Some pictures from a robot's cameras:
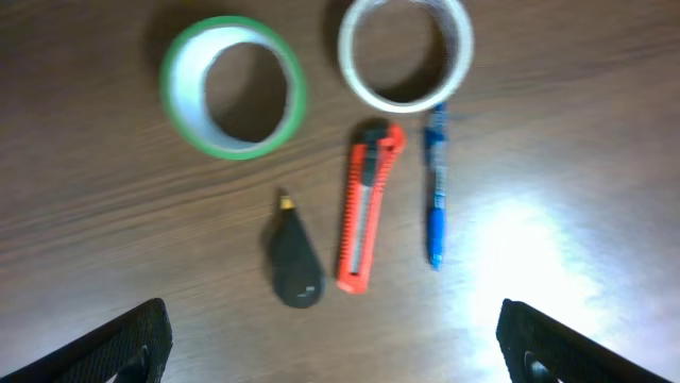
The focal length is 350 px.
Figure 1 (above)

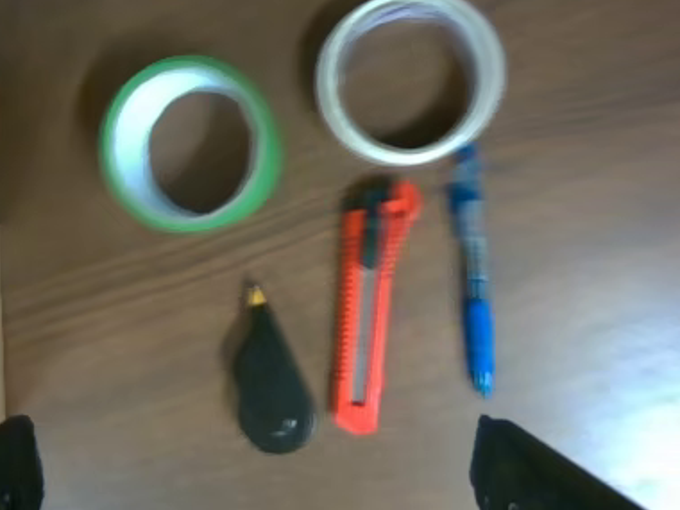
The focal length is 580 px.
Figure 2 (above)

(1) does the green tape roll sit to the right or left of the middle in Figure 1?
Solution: Left.
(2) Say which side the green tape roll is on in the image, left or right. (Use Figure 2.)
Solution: Left.
